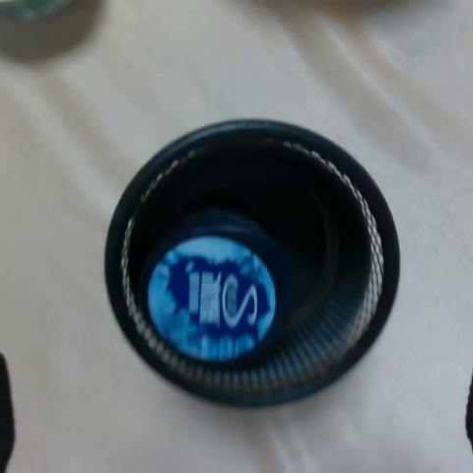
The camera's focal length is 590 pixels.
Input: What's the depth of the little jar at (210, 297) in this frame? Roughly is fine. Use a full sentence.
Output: The distance from the camera to the little jar at (210, 297) comes out to 18 centimetres.
